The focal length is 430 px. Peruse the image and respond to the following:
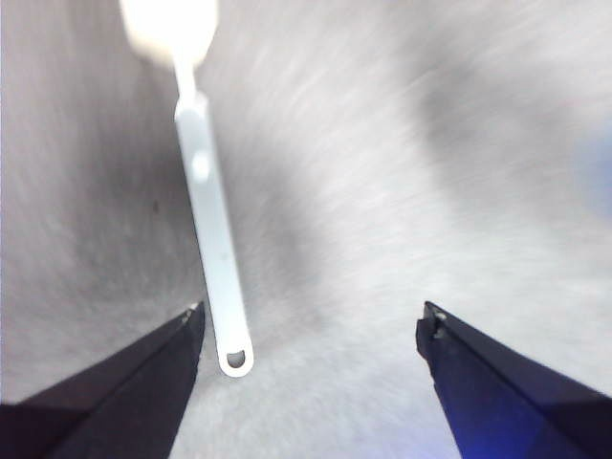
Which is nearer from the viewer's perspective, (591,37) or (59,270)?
(59,270)

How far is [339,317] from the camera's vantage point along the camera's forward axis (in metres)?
0.28

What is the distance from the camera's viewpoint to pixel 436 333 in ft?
0.39

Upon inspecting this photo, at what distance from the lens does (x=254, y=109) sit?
0.31m

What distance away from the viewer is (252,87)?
31.1 centimetres

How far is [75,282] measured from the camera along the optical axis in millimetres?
243

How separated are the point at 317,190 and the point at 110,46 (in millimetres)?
165

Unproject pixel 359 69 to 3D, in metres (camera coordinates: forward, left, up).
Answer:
(0.343, -0.036, 0.127)

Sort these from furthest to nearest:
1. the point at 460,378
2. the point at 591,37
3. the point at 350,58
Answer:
the point at 591,37, the point at 350,58, the point at 460,378

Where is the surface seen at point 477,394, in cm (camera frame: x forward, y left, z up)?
(9.8, -3.7, -3.7)

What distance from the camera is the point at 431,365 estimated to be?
12.3 centimetres

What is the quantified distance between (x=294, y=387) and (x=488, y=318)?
0.15 m

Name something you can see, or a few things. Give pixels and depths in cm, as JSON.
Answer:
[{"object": "brush handle", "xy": [212, 225], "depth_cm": 27.2}]

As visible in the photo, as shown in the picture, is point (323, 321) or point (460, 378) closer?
point (460, 378)

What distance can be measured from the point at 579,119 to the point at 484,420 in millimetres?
405

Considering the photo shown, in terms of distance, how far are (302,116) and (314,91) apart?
24 mm

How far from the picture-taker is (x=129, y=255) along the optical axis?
25.5cm

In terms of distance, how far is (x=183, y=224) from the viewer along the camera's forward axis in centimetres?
27.0
